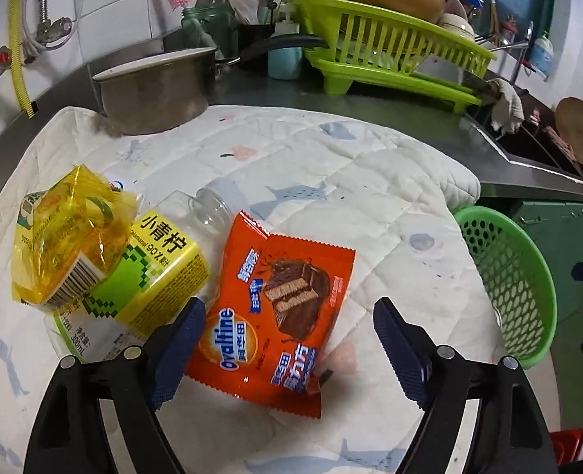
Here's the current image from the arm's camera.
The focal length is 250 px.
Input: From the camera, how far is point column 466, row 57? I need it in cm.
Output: Around 30 cm.
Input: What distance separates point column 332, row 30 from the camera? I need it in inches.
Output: I'd estimate 11 in.
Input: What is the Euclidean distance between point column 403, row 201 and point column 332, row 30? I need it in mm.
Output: About 294 mm.
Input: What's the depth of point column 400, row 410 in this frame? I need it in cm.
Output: Estimated at 12 cm.
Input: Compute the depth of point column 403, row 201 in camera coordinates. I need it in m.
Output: Roughly 0.22 m.
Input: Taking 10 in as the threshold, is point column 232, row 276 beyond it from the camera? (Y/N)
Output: N.
